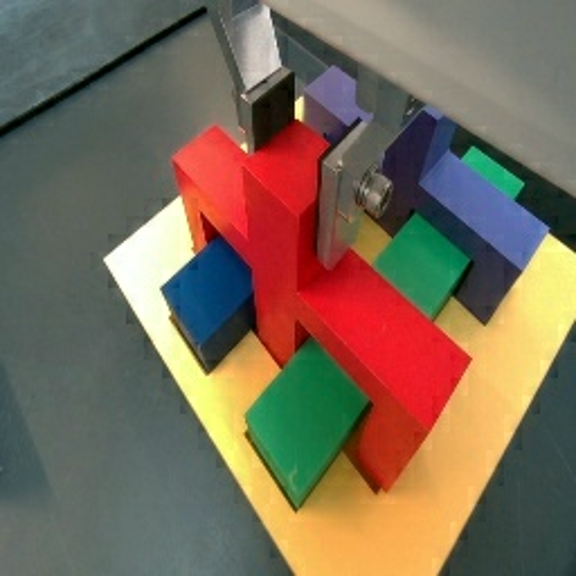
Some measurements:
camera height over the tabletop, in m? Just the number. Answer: 0.241
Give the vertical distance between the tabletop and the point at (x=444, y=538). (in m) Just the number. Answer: 0.055
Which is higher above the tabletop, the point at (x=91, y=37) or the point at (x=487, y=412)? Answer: point at (x=487, y=412)
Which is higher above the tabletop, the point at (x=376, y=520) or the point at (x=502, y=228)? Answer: point at (x=502, y=228)
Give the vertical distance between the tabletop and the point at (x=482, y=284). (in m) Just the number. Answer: 0.073
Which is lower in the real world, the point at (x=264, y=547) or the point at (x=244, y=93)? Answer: point at (x=264, y=547)
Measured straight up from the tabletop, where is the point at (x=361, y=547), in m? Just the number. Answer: 0.055
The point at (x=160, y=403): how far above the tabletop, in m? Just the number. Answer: 0.000
